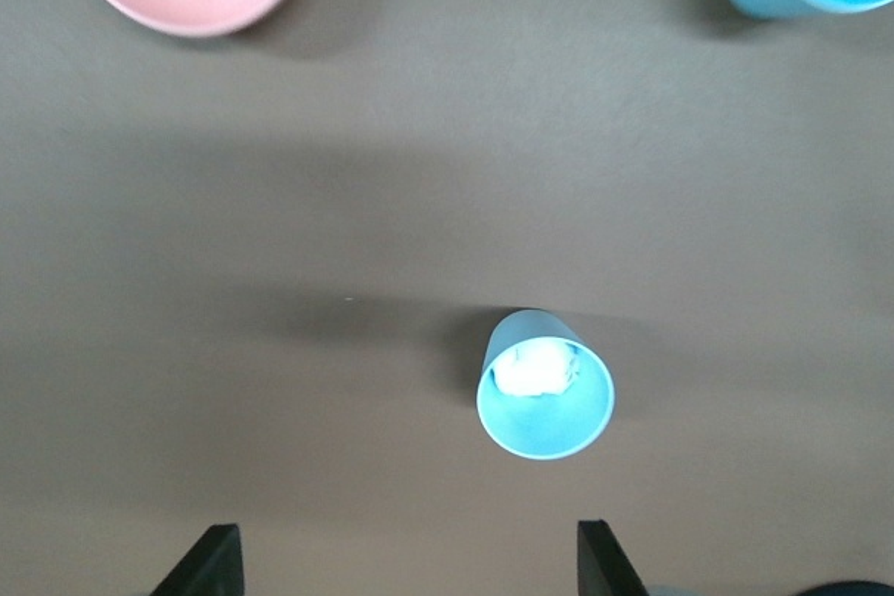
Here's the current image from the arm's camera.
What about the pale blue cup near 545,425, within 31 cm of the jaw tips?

Yes.

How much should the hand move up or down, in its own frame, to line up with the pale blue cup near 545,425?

Down: 2.9 cm.

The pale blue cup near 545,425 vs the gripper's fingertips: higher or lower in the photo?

Higher.

